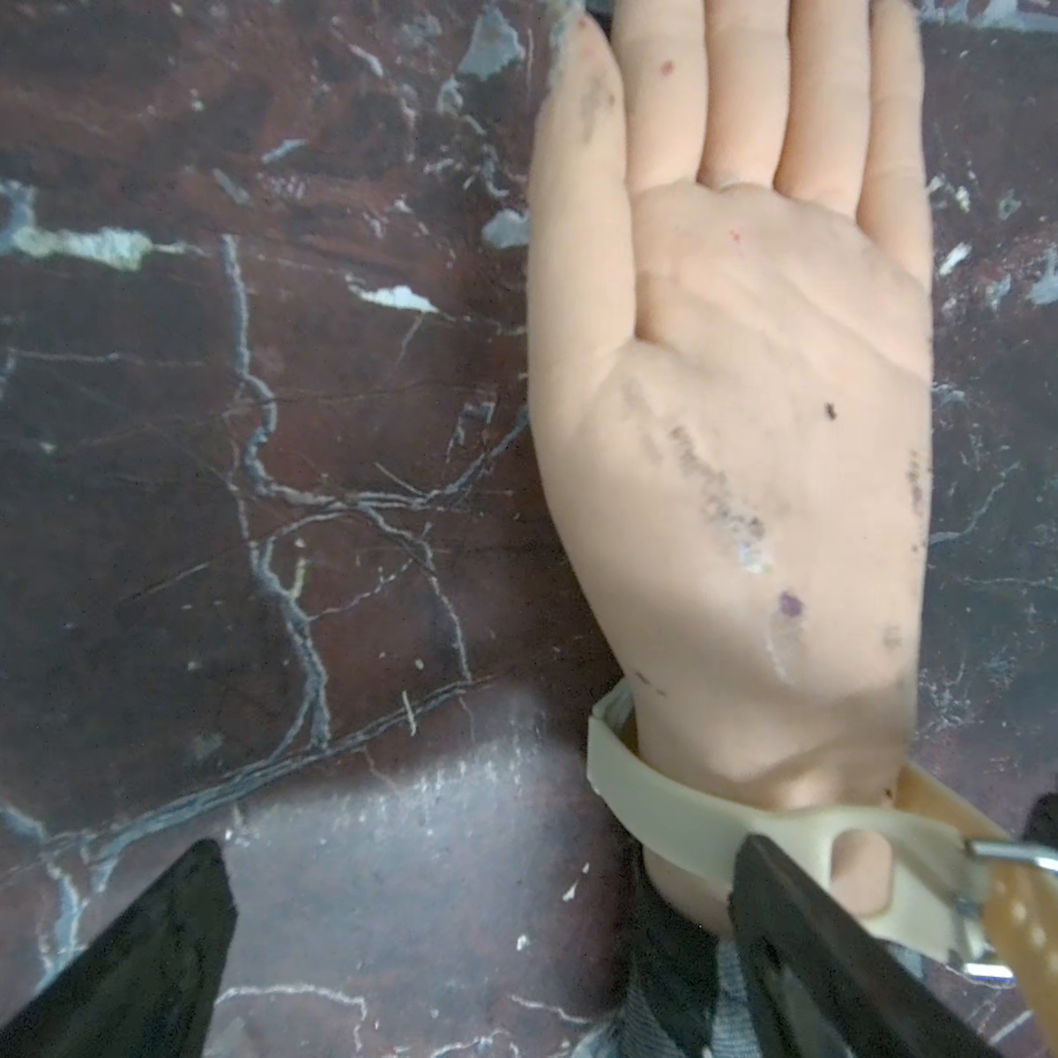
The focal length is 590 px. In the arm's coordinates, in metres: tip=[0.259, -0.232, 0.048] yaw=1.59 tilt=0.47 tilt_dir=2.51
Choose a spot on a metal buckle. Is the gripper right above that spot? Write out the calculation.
Metal buckle: at (1031, 856)
Spot straight below the gripper: (430, 760)
Offset right in the picture ≈ 0.073 m
Offset up in the picture ≈ 0.008 m (measured in the arm's xy plane; from this camera angle, the point appears below the landing spot)
Picture right, in the arm's axes = (cos(yaw), sin(yaw)) = (cos(1.59), sin(1.59)) = (-0.019, 1.000)
Picture up, in the arm's axes = (-sin(yaw), cos(yaw)) = (-1.000, -0.019)
Move = offset right × picture right + offset up × picture up = 0.073 × (-0.019, 1.000) + 0.008 × (-1.000, -0.019) = (-0.009, 0.073) m
Goal = tip + move = (0.259, -0.232) + (-0.009, 0.073) = (0.250, -0.159) m
Length of the move = √((-0.009)² + 0.073²) = 0.074 m
Lined up (within 0.02 m)? 0.074 ≥ 0.02, so no
